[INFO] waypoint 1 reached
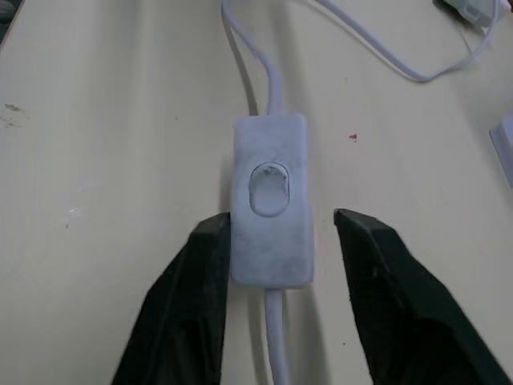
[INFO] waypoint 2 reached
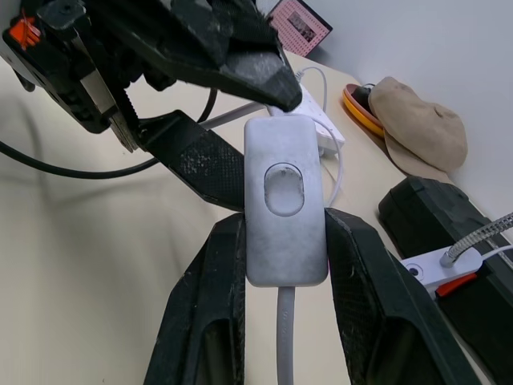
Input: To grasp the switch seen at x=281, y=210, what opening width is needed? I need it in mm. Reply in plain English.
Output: Roughly 12 millimetres.
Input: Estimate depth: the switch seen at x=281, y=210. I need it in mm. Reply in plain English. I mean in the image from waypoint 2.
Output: About 94 millimetres from the camera.
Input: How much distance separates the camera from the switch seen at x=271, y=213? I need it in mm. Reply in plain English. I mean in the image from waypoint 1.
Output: The switch seen at x=271, y=213 sits about 94 millimetres away.
